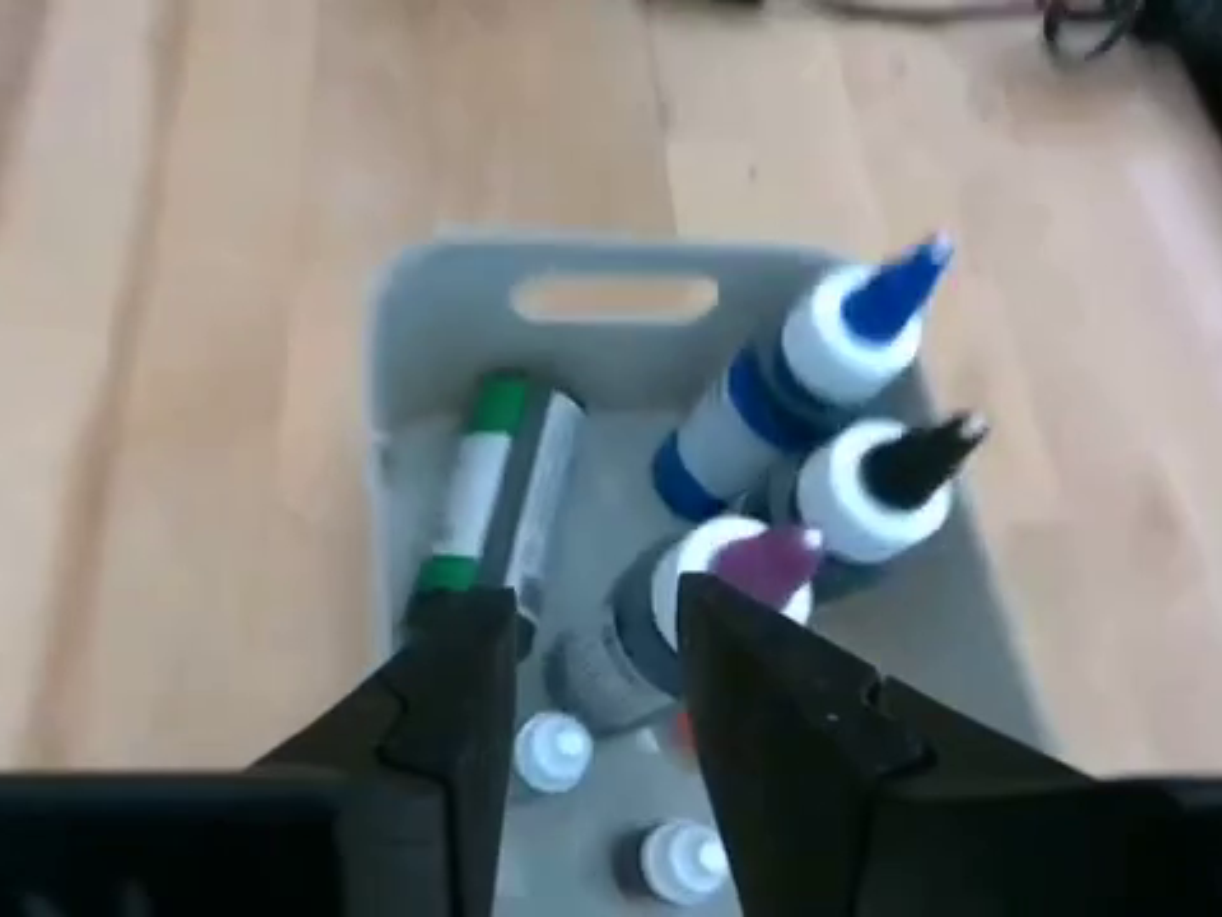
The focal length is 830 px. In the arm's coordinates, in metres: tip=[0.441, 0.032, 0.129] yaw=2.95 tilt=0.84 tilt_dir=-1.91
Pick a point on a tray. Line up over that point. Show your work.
Tray: at (589, 255)
Where the gripper would land: (479, 750)
Offset right in the picture: about 0.015 m
Offset up in the picture: about 0.103 m
Picture right, in the arm's axes = (cos(yaw), sin(yaw)) = (cos(2.95), sin(2.95)) = (-0.982, 0.190)
Picture up, in the arm's axes = (-sin(yaw), cos(yaw)) = (-0.190, -0.982)
Move = offset right * picture right + offset up * picture up = 0.015 * (-0.982, 0.190) + 0.103 * (-0.190, -0.982) = (-0.034, -0.098) m
Target = tip + move = (0.441, 0.032) + (-0.034, -0.098) = (0.407, -0.066) m
Length of the move = sqrt((-0.034)^2 + (-0.098)^2) = 0.104 m
Lined up to begin with (within 0.02 m)? 0.104 >= 0.02, so no
